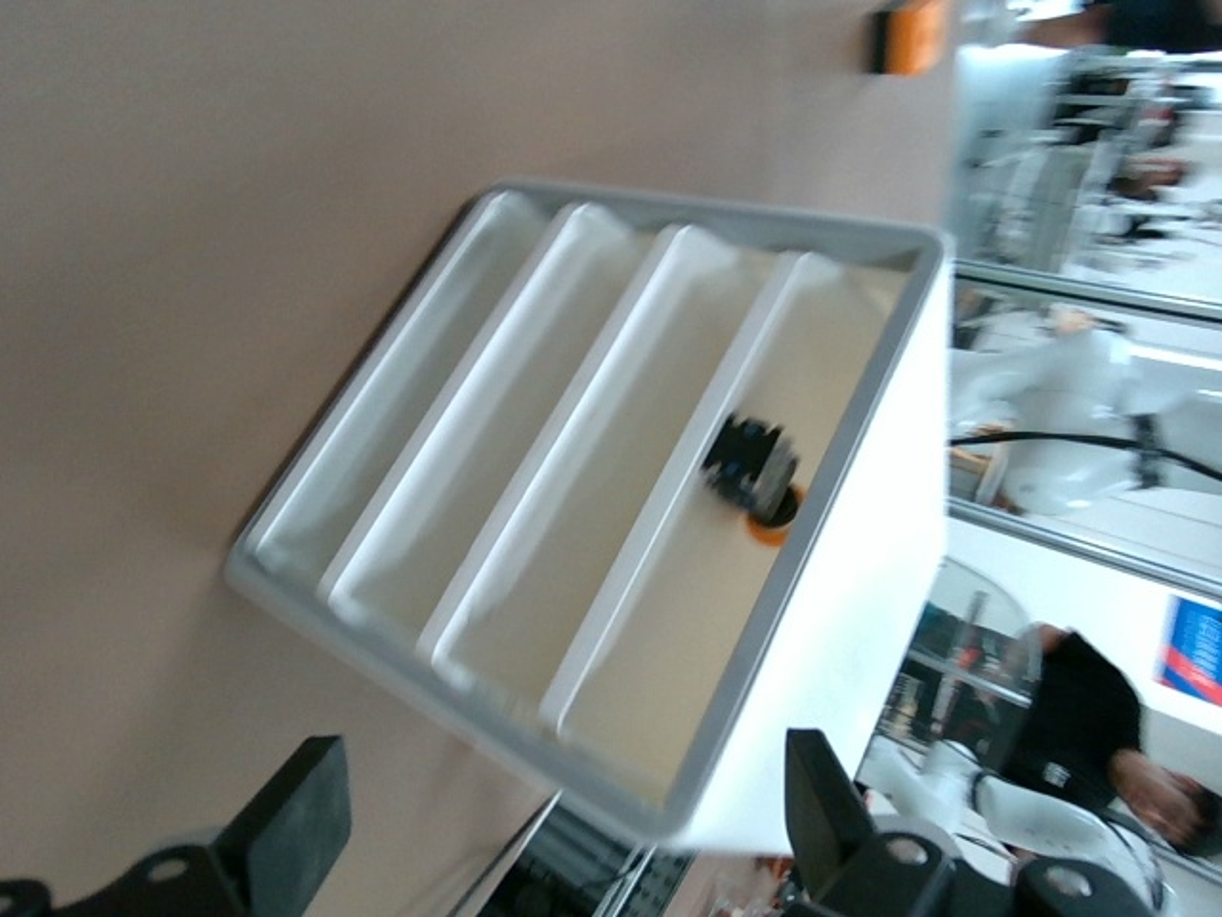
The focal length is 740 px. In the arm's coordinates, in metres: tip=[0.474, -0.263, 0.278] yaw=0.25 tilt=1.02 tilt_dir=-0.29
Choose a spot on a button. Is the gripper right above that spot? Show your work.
Button: at (757, 482)
Going straight down, the gripper lands at: (41, 420)
Error right in the picture ≈ 0.188 m
Error up in the picture ≈ -0.045 m
Picture right, in the arm's axes = (cos(yaw), sin(yaw)) = (cos(0.25), sin(0.25)) = (0.969, 0.247)
Picture up, in the arm's axes = (-sin(yaw), cos(yaw)) = (-0.247, 0.969)
Move = error right * picture right + error up * picture up = 0.188 * (0.969, 0.247) + (-0.045) * (-0.247, 0.969) = (0.193, 0.003) m
New position = tip + move = (0.474, -0.263) + (0.193, 0.003) = (0.667, -0.260) m
Length of the move = sqrt(0.193^2 + 0.003^2) = 0.193 m
Lined up (within 0.02 m)? 0.193 >= 0.02, so no
